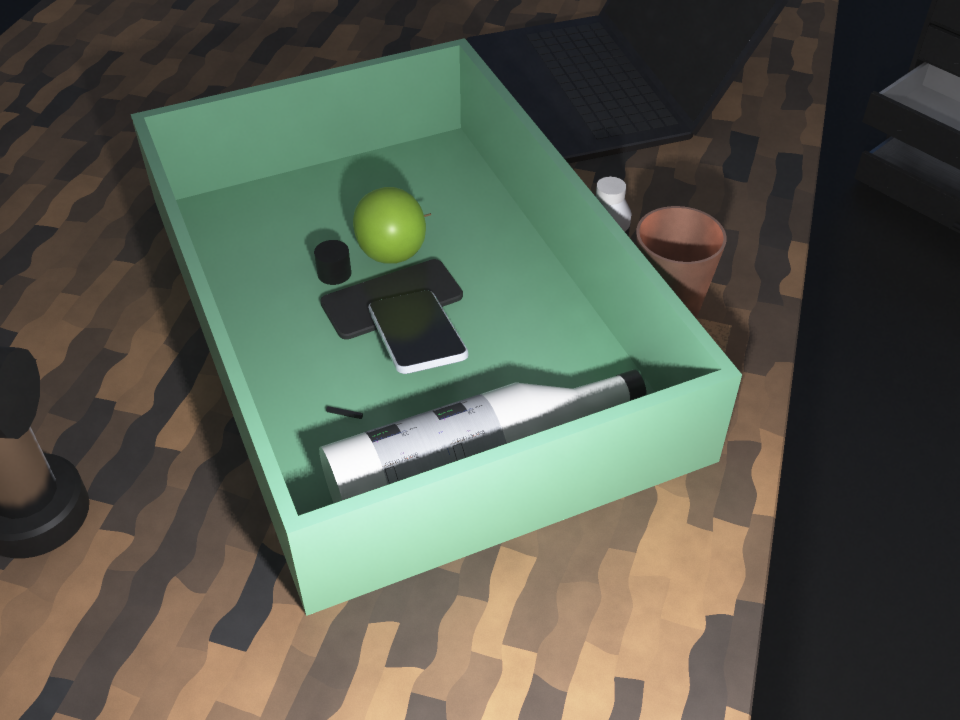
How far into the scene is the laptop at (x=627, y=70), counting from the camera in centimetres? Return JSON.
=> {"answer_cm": 142.5}
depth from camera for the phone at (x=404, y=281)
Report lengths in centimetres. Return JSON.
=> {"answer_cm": 114.1}
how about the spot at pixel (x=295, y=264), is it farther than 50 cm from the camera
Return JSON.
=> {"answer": true}
